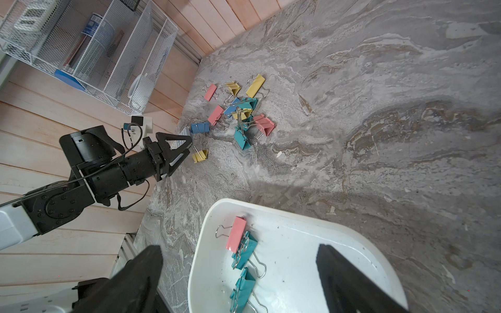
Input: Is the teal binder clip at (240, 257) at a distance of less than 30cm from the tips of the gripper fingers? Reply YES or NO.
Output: YES.
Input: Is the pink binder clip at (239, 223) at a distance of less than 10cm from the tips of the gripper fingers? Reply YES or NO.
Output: NO.
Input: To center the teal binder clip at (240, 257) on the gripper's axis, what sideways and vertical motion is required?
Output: 0.1cm left / 16.5cm down.
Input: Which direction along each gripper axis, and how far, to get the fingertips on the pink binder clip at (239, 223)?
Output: 0.4cm left / 13.8cm down / 15.0cm forward.
